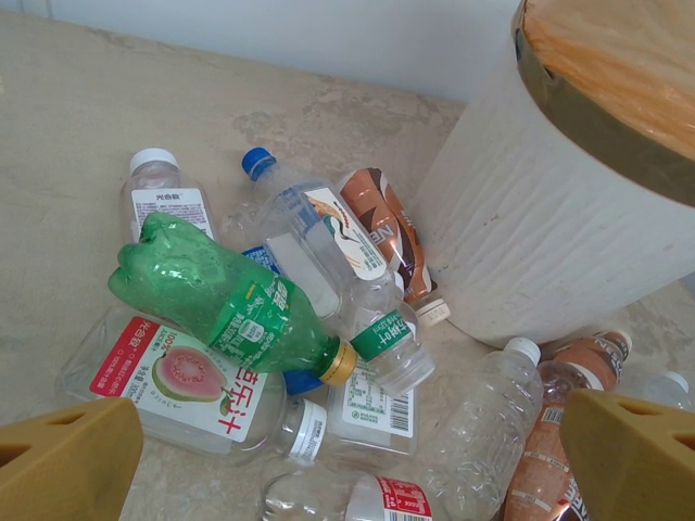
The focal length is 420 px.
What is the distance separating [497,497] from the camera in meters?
0.279

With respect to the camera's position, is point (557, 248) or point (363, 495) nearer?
point (363, 495)

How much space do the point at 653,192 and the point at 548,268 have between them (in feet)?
0.297

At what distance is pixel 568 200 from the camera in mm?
286

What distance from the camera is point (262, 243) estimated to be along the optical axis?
321 mm

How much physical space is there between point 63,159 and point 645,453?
1.445ft

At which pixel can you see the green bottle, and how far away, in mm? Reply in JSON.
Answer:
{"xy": [234, 299], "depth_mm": 244}

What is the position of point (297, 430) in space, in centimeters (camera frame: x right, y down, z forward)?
(-2.9, 10.9, 26.5)

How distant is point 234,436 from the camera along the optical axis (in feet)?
0.808

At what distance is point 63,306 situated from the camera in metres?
0.297

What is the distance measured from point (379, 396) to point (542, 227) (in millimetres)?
170

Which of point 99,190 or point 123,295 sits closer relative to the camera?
point 123,295

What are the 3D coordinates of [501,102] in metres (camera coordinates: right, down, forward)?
(0.118, -0.116, 0.313)

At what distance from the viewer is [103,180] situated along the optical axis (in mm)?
373

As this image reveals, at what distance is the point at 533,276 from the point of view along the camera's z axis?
336 mm

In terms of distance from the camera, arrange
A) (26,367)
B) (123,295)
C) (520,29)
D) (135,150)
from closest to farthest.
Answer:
(123,295), (26,367), (520,29), (135,150)

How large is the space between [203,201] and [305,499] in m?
0.233

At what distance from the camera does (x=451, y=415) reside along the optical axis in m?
0.330
